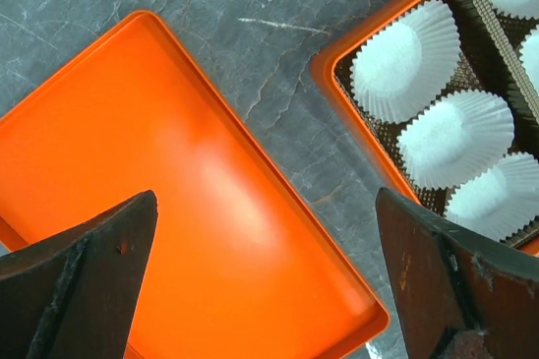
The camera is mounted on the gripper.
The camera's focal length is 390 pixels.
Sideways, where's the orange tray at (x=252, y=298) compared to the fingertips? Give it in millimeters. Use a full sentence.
The off-center distance of the orange tray at (x=252, y=298) from the gripper centerline is 14 mm left.
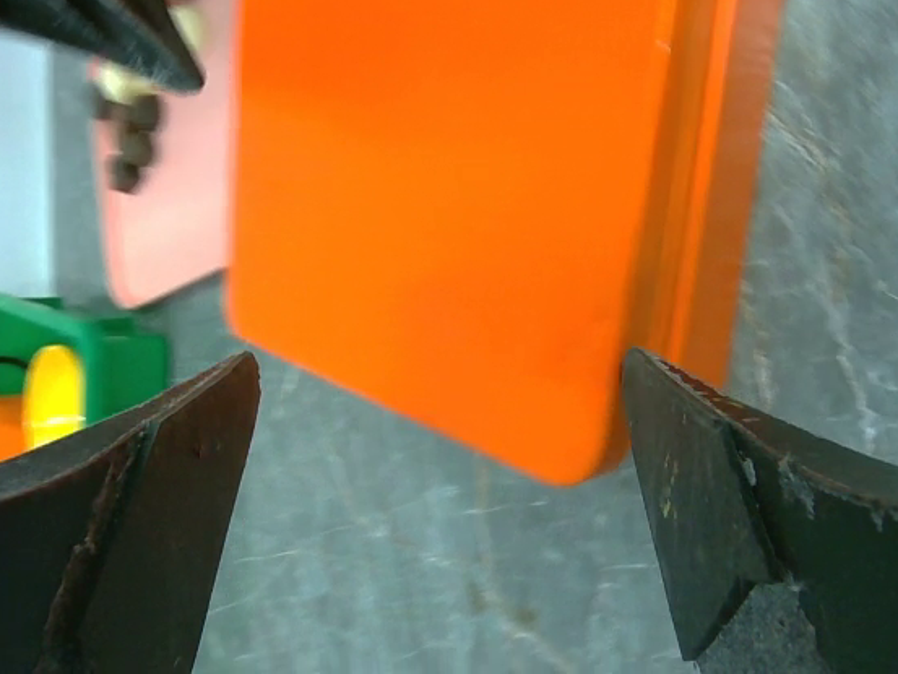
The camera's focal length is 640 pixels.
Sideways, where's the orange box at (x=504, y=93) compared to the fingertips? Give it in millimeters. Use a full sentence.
The off-center distance of the orange box at (x=504, y=93) from the gripper centerline is 18 mm right.
